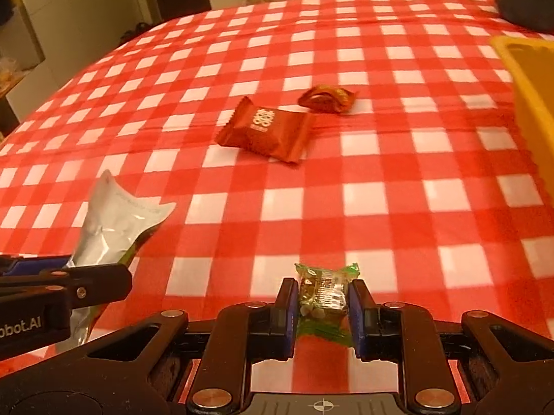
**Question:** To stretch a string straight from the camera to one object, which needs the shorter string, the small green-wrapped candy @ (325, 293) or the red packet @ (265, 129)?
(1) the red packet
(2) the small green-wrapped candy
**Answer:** 2

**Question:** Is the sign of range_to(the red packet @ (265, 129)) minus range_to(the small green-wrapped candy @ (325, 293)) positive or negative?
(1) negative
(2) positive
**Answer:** 2

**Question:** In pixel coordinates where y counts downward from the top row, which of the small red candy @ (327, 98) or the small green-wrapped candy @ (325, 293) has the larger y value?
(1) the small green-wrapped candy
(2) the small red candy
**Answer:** 1

